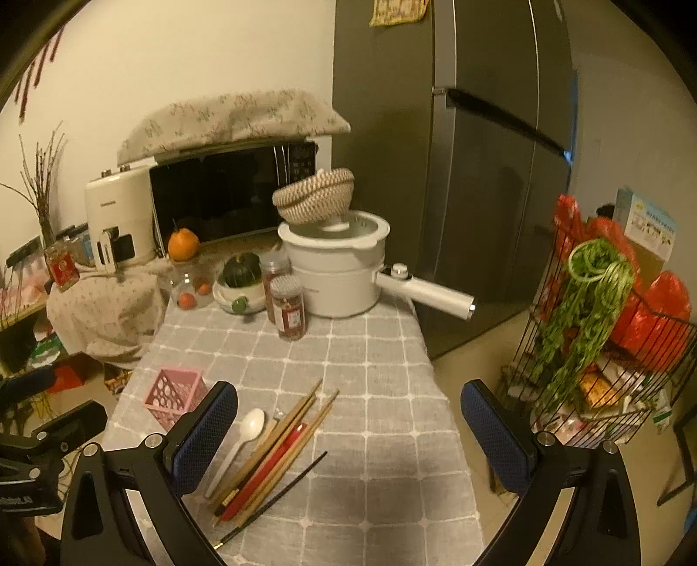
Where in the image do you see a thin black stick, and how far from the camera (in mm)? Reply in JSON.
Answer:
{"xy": [275, 498], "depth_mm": 258}

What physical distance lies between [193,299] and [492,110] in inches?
33.26

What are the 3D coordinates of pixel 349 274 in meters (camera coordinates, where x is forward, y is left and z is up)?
(0.513, 0.002, 0.062)

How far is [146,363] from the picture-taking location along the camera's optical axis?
394 millimetres

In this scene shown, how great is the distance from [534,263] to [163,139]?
135.2cm

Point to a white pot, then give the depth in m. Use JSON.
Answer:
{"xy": [344, 270], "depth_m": 0.506}

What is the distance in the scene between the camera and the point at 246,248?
1.932ft

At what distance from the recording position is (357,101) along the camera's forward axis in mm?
690

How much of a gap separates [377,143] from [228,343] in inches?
26.04

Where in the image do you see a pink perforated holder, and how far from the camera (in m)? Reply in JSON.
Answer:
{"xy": [175, 395], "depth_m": 0.330}

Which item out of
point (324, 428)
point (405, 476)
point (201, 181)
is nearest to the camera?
point (405, 476)

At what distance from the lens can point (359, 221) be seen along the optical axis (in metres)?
0.539

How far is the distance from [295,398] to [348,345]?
0.146 metres

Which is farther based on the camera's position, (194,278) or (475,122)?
(194,278)

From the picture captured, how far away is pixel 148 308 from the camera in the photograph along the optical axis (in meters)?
0.614

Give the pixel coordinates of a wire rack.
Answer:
[610,348]

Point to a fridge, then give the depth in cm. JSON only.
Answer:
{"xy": [479, 153], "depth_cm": 49.7}

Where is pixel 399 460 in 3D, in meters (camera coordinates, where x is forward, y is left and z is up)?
(0.312, -0.066, -0.207)

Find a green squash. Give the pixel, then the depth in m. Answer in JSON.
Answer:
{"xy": [242, 279], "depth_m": 0.545}

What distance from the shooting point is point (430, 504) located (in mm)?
256

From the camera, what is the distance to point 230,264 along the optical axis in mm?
544

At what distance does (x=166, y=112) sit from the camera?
1.214ft

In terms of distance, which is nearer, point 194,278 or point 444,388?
point 194,278
